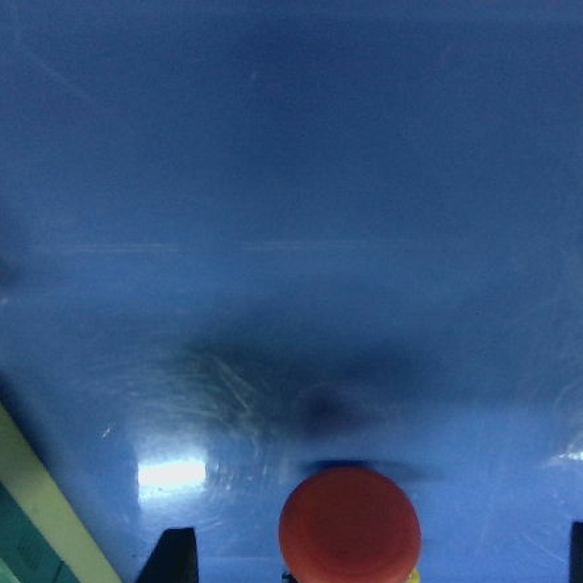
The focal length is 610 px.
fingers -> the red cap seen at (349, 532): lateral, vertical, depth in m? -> It needs 0.008 m left, 0.001 m up and 0.000 m back.
